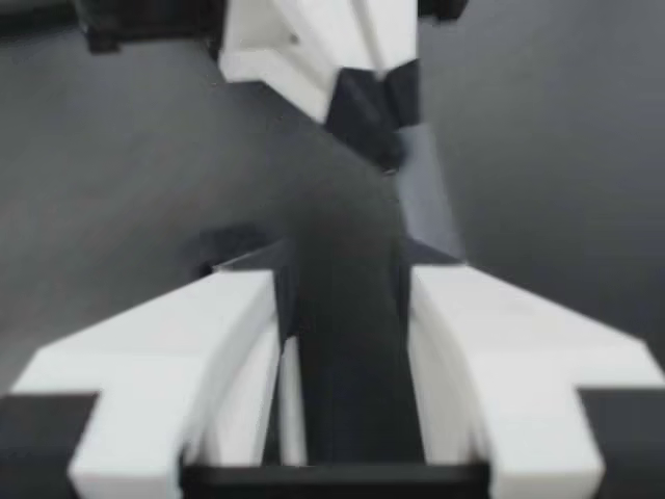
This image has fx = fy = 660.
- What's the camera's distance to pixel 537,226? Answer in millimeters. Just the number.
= 419
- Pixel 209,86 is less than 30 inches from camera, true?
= Yes.
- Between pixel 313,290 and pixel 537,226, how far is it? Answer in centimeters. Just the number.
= 14.8
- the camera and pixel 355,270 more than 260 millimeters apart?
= Yes.
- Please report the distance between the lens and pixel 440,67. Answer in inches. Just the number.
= 19.5
